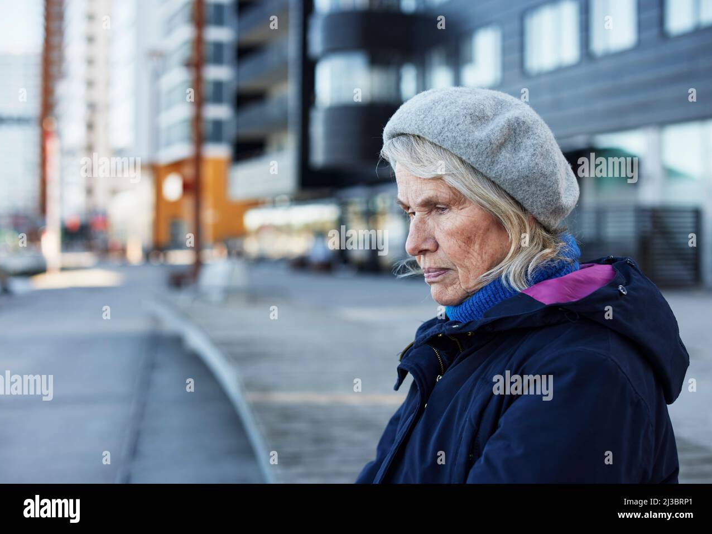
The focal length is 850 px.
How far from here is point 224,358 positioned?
7335 millimetres

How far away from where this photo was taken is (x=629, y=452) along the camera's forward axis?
1218 millimetres

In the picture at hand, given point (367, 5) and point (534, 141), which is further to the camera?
point (367, 5)

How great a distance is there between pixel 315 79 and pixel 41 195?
20120mm

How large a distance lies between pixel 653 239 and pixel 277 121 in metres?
26.4

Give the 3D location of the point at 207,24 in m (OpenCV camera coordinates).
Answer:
(-9.98, -16.29, 57.00)

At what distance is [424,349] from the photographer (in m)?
1.57

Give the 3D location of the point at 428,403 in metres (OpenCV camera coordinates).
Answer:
(0.13, 0.24, 1.53)

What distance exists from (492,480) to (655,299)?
40 cm

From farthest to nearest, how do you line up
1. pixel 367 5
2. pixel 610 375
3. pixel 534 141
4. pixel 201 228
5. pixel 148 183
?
pixel 148 183 > pixel 367 5 > pixel 201 228 > pixel 534 141 > pixel 610 375

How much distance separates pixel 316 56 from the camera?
104 feet

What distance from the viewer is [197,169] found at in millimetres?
18525

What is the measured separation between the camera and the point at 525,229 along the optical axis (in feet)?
4.95

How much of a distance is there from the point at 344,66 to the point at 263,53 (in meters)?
14.6

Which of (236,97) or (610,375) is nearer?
(610,375)

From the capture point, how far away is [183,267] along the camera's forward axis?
3649cm

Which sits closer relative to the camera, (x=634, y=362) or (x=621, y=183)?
(x=634, y=362)

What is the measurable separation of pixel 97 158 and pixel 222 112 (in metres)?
51.9

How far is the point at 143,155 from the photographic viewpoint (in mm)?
71047

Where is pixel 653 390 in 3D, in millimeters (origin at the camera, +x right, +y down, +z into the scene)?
(455, 190, 1300)

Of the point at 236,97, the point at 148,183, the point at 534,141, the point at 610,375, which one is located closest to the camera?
the point at 610,375

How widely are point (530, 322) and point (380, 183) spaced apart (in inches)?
1150

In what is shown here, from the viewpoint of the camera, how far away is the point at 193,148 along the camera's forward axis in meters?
18.5
